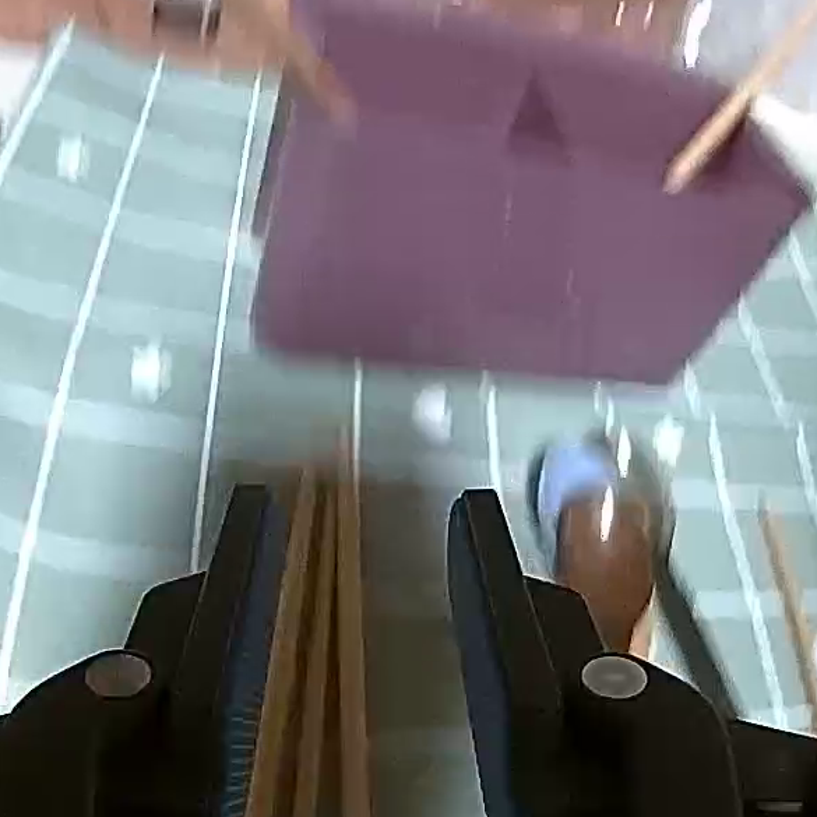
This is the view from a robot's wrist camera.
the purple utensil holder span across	13.0 centimeters
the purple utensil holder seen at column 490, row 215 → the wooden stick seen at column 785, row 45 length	17.0 centimeters
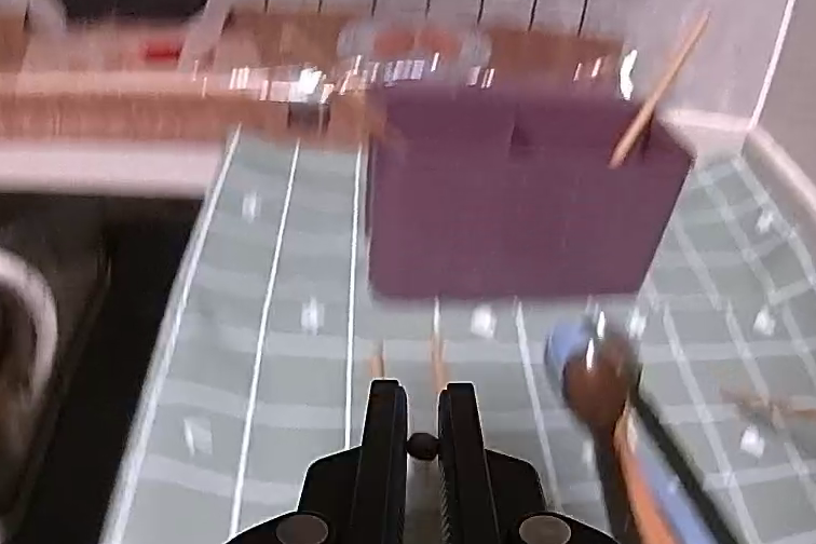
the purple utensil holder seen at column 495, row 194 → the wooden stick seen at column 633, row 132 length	12.3 centimeters
